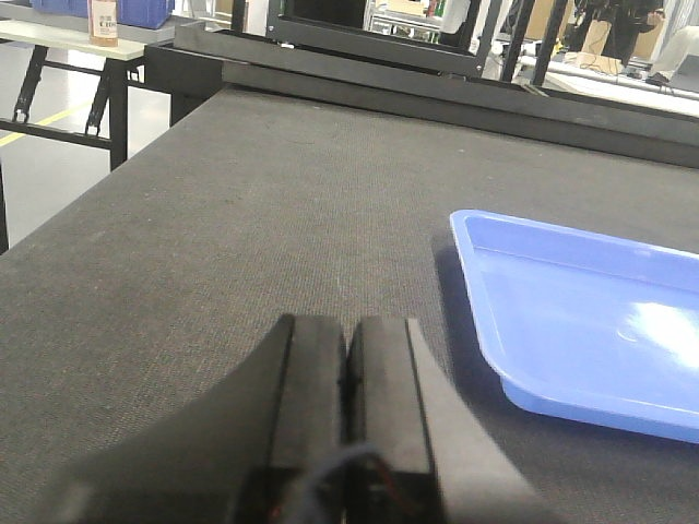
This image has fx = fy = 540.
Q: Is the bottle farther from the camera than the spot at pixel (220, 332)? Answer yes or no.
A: Yes.
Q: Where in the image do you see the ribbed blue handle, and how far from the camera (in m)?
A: Ribbed blue handle not visible.
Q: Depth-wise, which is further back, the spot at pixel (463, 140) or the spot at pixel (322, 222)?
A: The spot at pixel (463, 140).
